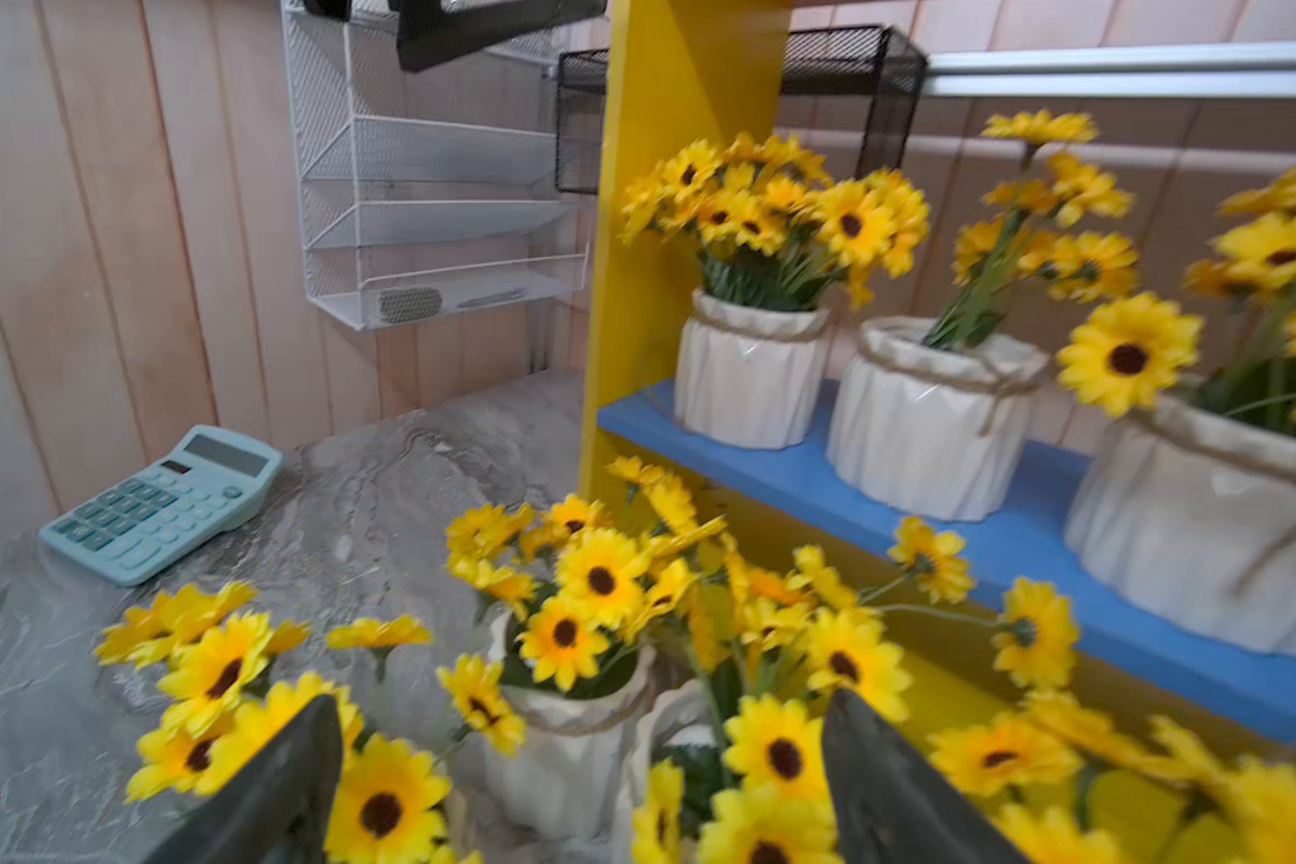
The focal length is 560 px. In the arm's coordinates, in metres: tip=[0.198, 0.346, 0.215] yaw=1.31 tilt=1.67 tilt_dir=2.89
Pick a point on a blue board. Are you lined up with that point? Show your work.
Blue board: pixel (1227, 669)
Going straight down, the gripper lands: below the image
Offset right in the image ≈ 0.248 m
Offset up in the image ≈ 0.100 m
Image right, in the arm's axes = (cos(yaw), sin(yaw)) = (cos(1.31), sin(1.31)) = (0.258, 0.966)
Image up, in the arm's axes = (-sin(yaw), cos(yaw)) = (-0.966, 0.258)
Move = offset right * image right + offset up * image up = 0.248 * (0.258, 0.966) + 0.100 * (-0.966, 0.258) = (-0.033, 0.265) m
Goal = tip + move = (0.198, 0.346) + (-0.033, 0.265) = (0.165, 0.611) m
Distance to move = sqrt((-0.033)^2 + 0.265^2) = 0.267 m
Lined up (within 0.02 m)? 0.267 >= 0.02, so no
